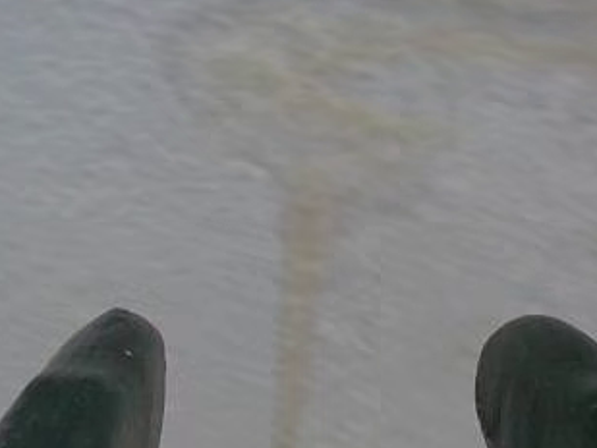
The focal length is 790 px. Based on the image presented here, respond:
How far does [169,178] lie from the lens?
0.173m

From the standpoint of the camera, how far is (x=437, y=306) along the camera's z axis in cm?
16.5

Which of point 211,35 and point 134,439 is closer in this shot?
point 134,439

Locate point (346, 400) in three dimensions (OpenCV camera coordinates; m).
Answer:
(0.011, 0.042, 0.183)

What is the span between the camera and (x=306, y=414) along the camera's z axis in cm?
18.9

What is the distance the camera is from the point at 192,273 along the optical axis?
18.2cm

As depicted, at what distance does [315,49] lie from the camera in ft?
0.495

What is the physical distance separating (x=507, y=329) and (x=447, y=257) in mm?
54

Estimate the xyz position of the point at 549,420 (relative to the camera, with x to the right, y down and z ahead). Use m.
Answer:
(0.026, 0.020, 0.080)

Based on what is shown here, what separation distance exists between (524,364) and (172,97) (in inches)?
3.90

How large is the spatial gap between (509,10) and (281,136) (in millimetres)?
49

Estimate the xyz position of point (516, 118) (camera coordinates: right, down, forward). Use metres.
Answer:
(0.039, -0.018, 0.144)

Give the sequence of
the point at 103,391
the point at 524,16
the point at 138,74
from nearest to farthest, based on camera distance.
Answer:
the point at 103,391, the point at 524,16, the point at 138,74

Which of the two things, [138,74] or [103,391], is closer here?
[103,391]

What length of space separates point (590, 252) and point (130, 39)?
99mm

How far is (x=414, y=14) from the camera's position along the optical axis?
5.62 inches

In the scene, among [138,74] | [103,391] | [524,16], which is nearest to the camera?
[103,391]

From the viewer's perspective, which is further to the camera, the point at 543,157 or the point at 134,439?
the point at 543,157

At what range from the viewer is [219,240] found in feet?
0.577

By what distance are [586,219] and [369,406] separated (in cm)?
6.6

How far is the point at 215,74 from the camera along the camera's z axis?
0.524 ft

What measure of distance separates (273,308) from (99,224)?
0.151 ft

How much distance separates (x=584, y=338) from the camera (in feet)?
0.311
